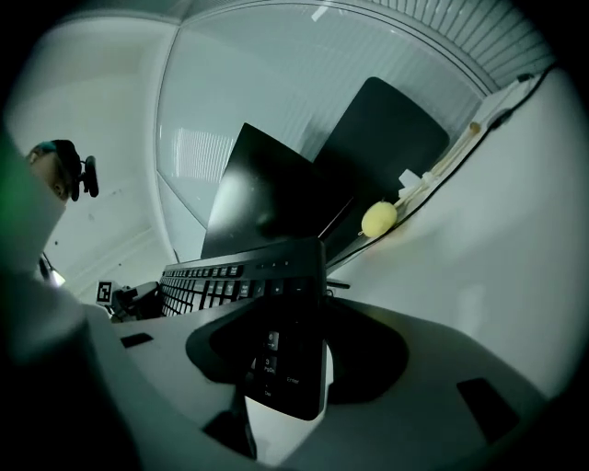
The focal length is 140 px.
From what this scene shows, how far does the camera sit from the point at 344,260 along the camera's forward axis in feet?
1.33

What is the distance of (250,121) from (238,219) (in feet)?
1.20

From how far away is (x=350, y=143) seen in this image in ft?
0.98

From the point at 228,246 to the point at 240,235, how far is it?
0.303 ft

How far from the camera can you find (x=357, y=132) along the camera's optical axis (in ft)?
0.91

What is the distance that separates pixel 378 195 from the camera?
0.33m

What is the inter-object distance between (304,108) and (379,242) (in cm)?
43.4

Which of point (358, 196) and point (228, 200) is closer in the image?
point (358, 196)

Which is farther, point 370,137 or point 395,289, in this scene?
point 370,137

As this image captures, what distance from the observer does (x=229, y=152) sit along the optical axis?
1.738ft

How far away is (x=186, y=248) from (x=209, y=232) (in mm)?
1349

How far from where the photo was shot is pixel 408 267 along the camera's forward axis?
0.18 metres

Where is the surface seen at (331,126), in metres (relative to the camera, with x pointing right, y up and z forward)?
(0.105, 0.299, 0.337)

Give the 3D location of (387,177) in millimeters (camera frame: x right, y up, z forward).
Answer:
(230, 134, 296)

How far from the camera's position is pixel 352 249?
397 mm

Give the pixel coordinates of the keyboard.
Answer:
(287, 360)

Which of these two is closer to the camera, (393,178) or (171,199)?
(393,178)

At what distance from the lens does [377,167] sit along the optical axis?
0.30 metres
